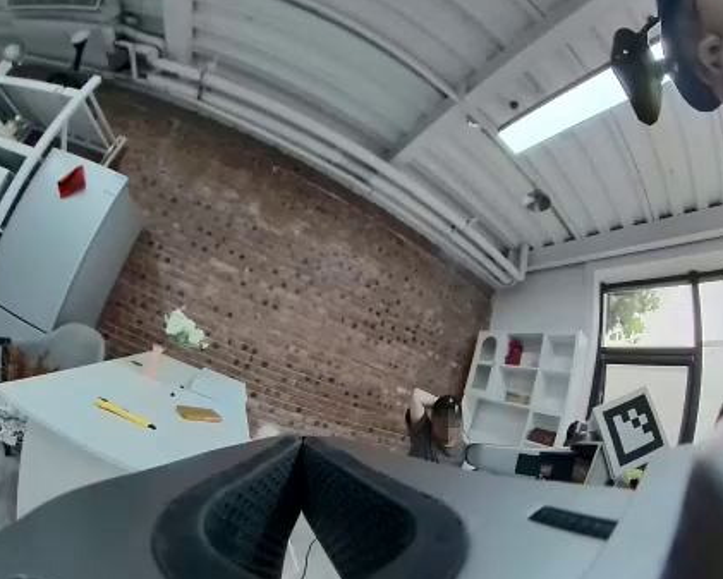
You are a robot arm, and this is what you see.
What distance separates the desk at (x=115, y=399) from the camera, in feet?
1.5
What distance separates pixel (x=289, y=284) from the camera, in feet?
6.2
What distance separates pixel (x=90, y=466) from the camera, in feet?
0.8
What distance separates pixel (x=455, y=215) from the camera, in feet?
7.4
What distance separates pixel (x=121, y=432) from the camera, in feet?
1.2
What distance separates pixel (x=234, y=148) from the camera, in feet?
5.9
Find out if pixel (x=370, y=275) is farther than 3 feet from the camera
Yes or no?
Yes
